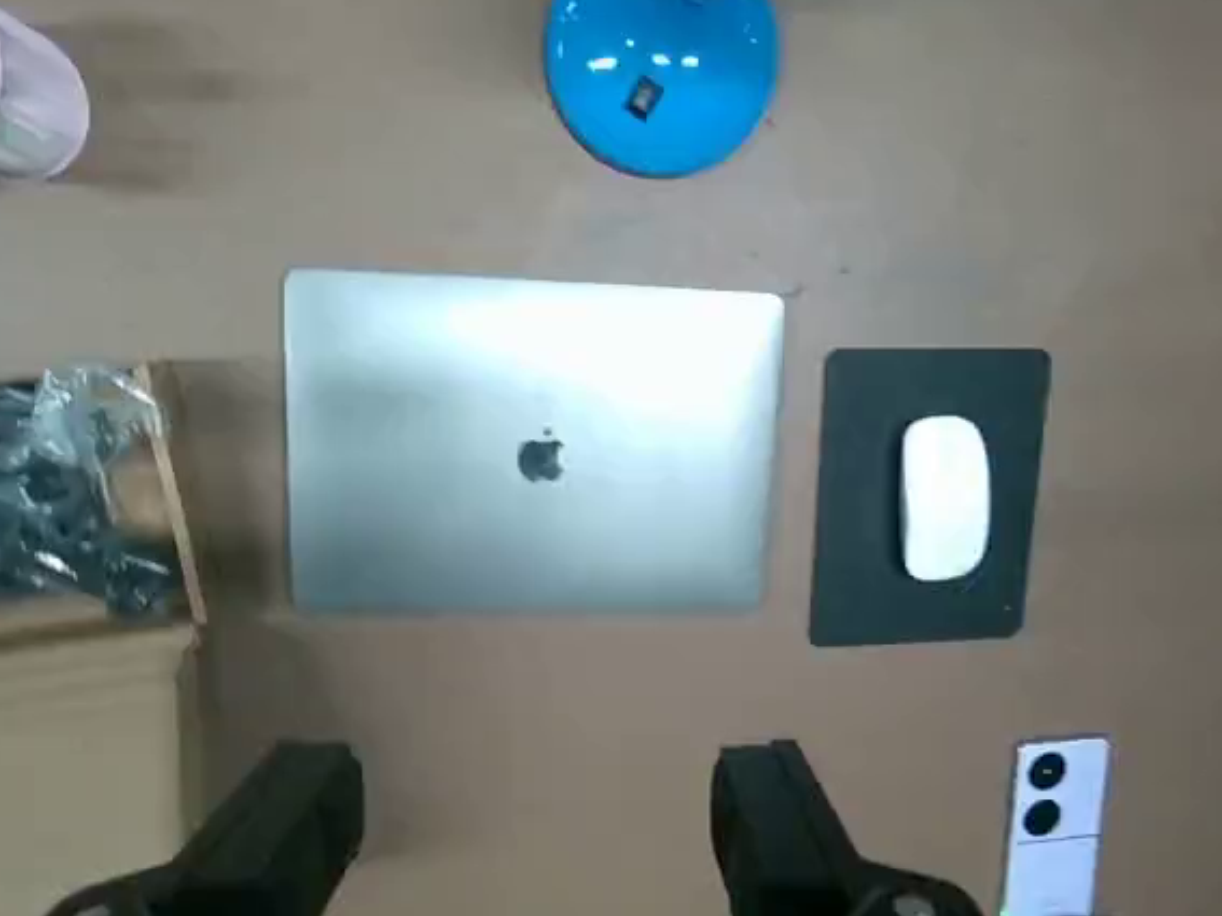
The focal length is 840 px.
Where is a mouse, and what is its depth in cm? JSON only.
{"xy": [942, 496], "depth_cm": 54.9}
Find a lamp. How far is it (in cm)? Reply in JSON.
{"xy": [662, 59], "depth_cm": 48.9}
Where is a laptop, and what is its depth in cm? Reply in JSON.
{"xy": [533, 447], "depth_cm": 52.5}
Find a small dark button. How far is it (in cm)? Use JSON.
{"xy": [643, 100], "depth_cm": 46.4}
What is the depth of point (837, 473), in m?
0.56
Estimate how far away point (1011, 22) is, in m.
0.52
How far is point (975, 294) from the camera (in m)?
0.55
